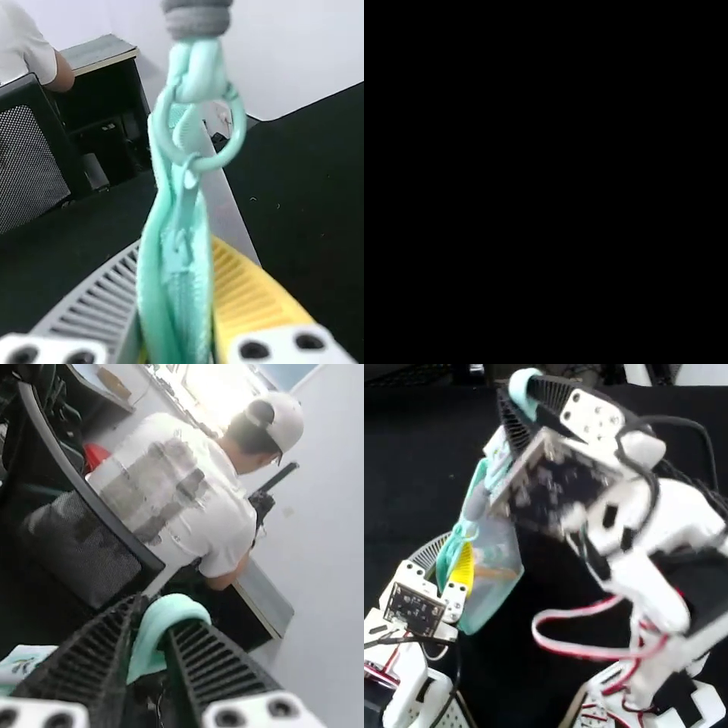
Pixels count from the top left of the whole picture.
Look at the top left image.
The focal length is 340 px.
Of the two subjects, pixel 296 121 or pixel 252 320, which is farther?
pixel 296 121

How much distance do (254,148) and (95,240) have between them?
25.5 cm

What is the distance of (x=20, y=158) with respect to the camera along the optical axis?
1.879ft

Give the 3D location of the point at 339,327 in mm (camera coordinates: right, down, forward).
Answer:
(124, 115, 271)

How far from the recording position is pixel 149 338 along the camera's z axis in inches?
3.62

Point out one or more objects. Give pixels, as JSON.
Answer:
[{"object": "zip pull ring", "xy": [203, 133]}, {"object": "grey bead", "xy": [196, 13]}, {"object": "dark mesh chair", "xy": [4, 173]}]

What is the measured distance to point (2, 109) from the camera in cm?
51.3

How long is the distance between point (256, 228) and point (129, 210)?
6.67 inches

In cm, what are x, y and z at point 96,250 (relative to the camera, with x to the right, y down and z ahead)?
(-9.9, 8.0, 40.7)

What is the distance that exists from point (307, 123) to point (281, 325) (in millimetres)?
490

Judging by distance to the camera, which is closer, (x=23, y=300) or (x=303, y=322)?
(x=303, y=322)

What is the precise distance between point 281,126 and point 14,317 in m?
0.434

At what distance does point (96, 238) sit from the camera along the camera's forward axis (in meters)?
0.425

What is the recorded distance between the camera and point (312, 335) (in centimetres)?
7.7

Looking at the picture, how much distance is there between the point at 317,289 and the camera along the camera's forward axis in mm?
302

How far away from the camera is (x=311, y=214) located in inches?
14.69

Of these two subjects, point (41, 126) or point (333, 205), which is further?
point (41, 126)

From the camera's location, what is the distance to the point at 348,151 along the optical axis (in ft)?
1.465
